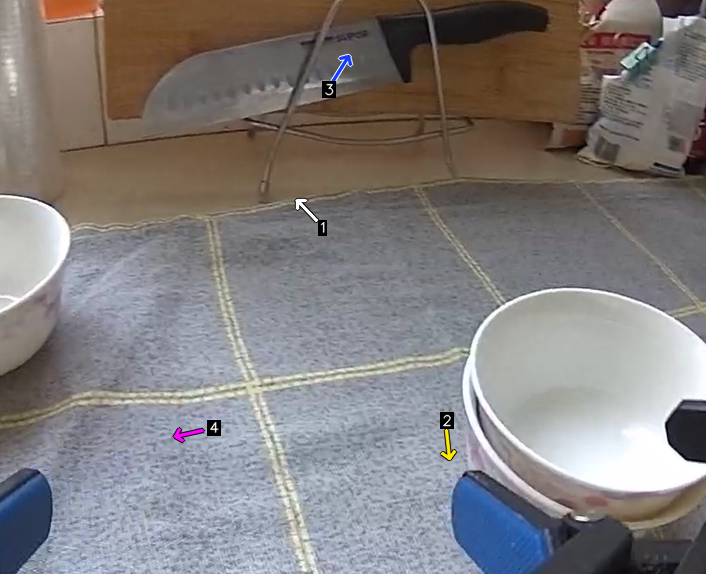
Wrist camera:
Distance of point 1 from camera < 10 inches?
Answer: no
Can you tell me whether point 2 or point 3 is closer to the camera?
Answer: point 2
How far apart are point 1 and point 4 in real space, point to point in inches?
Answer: 8
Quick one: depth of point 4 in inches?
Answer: 11
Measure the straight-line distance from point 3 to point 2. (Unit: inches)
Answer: 11
